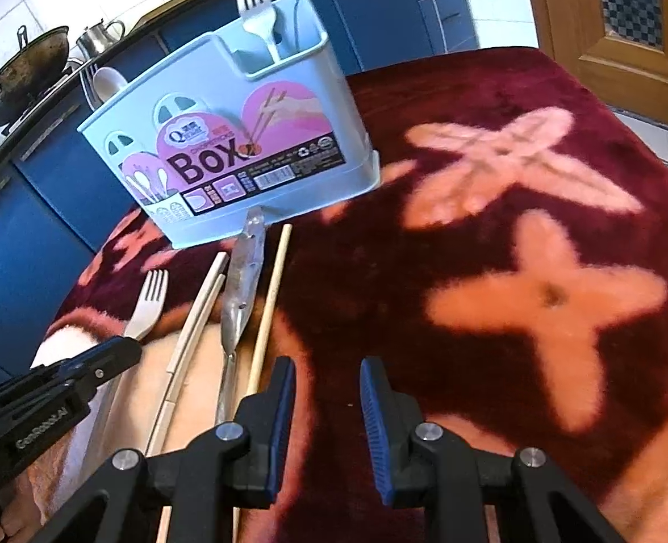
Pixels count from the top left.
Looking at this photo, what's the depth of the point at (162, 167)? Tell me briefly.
It's roughly 0.218 meters from the lens.

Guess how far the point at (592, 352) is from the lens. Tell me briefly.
The depth is 0.105 meters.

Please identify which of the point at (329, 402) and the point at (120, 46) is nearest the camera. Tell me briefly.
The closer one is the point at (329, 402).

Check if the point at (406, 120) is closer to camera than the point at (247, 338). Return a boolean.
False

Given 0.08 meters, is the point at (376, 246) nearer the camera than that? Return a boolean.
False

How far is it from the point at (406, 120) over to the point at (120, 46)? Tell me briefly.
Somewhere around 0.590 meters.

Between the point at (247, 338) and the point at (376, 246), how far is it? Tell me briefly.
My estimate is 0.084 meters.

